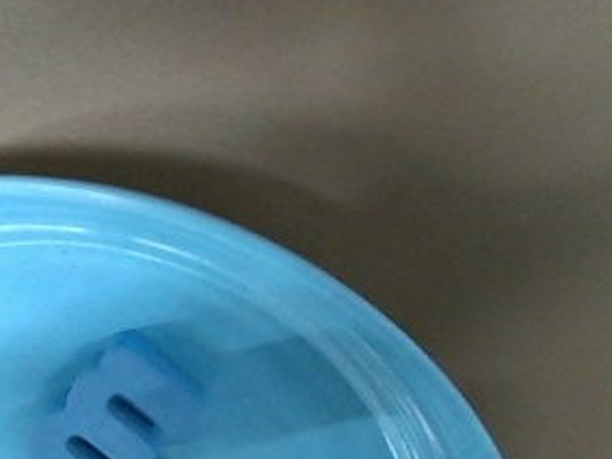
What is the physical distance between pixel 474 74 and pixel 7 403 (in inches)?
4.58

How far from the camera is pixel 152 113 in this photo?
0.511 feet

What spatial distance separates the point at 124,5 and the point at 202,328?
63 millimetres

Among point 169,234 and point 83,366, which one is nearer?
point 169,234

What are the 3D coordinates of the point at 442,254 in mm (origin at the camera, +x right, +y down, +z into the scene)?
(26, 5, 169)

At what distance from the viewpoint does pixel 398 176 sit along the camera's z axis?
0.535 ft

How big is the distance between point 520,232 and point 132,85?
0.079m

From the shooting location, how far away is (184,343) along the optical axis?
0.167 m

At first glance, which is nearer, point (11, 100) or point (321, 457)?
point (11, 100)

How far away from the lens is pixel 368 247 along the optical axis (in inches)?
6.62

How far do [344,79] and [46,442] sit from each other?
0.097 metres

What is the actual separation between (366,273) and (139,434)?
0.187 ft

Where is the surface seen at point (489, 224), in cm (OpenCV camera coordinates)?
(3.5, -0.1, 16.7)

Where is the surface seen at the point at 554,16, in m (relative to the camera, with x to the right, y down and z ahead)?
(0.043, -0.038, 0.153)

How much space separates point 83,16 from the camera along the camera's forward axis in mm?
148

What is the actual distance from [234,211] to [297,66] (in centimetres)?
3.1

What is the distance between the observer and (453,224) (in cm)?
16.7

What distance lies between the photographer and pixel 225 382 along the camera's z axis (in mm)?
171

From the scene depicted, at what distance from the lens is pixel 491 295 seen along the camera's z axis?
0.173m

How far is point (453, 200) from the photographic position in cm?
16.5
